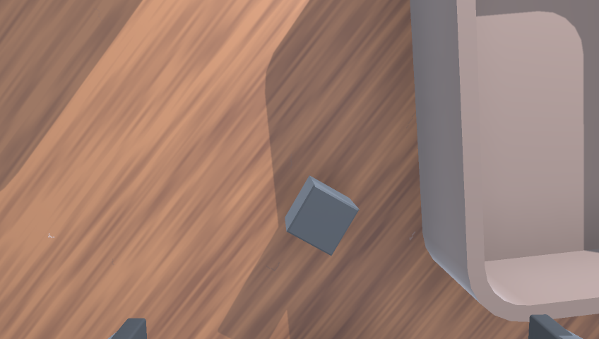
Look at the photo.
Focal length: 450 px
The off-center distance of the bin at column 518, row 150 from the gripper centerline is 108 millimetres to the right.
The off-center distance of the point at column 439, row 46 from the gripper centerline is 51 millimetres to the right.
The off-center distance of the point at column 273, row 167 from the gripper centerline is 24 millimetres to the left.
The off-center distance of the point at column 491, row 193 from the gripper centerline is 94 millimetres to the right.
Getting the fingertips onto the block requires moving 1 millimetre to the left, 12 millimetres up and 91 millimetres forward.
